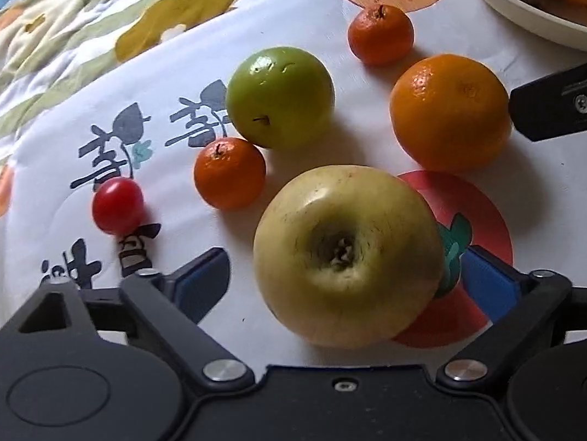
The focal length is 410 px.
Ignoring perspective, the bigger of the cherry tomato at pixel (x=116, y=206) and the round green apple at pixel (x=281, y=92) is the round green apple.
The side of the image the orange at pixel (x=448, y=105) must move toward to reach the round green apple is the left.
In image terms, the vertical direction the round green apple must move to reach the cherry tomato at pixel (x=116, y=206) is down.
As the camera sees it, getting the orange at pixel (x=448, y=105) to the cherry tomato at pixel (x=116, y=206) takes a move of 17 cm left, 5 cm down and 3 cm forward.
